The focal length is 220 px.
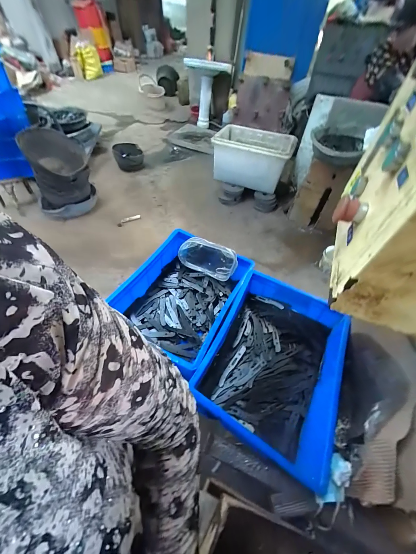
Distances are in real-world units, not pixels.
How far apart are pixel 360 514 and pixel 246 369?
1.062ft

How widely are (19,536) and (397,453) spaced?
16.22 inches

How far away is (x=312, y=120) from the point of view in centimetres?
191.2

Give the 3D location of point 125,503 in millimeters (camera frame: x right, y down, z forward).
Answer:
(-69, 189, 182)

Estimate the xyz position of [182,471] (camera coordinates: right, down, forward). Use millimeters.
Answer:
(-27, 208, 233)

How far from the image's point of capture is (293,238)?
2.068 m

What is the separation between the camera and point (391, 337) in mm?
423

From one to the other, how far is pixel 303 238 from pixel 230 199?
0.830 m

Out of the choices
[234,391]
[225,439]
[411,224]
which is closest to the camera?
[411,224]

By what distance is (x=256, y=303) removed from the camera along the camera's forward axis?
717 millimetres

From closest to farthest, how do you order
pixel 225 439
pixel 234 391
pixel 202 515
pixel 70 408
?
pixel 70 408 → pixel 202 515 → pixel 225 439 → pixel 234 391

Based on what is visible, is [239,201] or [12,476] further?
[239,201]

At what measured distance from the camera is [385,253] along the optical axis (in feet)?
0.686

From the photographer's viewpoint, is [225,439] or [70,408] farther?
[225,439]

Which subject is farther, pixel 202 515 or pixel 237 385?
pixel 237 385

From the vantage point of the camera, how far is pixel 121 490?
184 mm

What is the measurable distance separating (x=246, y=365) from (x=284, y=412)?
0.139 metres

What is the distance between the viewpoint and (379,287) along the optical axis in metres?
0.240

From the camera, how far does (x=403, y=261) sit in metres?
0.208

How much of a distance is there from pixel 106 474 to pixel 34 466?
79 mm

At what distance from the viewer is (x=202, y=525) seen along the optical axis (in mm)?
368

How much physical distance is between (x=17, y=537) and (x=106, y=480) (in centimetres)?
6.5

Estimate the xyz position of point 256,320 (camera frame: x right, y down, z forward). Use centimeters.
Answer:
(15.0, 13.5, 67.9)
